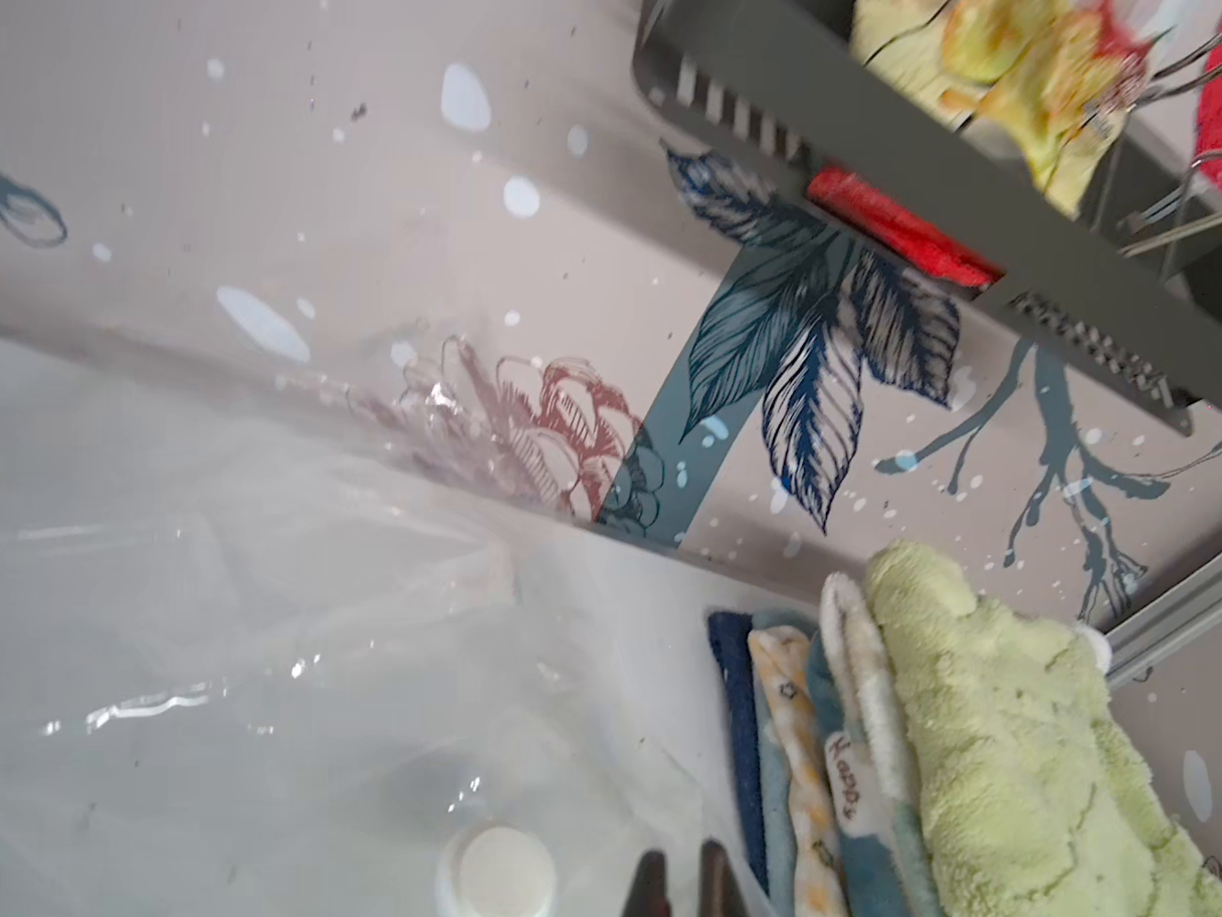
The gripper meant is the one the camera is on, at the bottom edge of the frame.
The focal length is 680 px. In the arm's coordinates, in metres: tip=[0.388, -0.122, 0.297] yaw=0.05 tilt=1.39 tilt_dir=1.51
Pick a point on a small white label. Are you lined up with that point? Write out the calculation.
Small white label: at (852, 780)
Where the gripper would land if lowered vertically: below the picture
Offset right in the picture ≈ 0.228 m
Offset up in the picture ≈ 0.165 m
Picture right, in the arm's axes = (cos(yaw), sin(yaw)) = (cos(0.05), sin(0.05)) = (0.999, 0.050)
Picture up, in the arm's axes = (-sin(yaw), cos(yaw)) = (-0.050, 0.999)
Move = offset right × picture right + offset up × picture up = 0.228 × (0.999, 0.050) + 0.165 × (-0.050, 0.999) = (0.220, 0.176) m
New position = tip + move = (0.388, -0.122) + (0.220, 0.176) = (0.608, 0.054) m
Distance to move = √(0.220² + 0.176²) = 0.282 m
Lined up (within 0.02 m)? 0.282 ≥ 0.02, so no
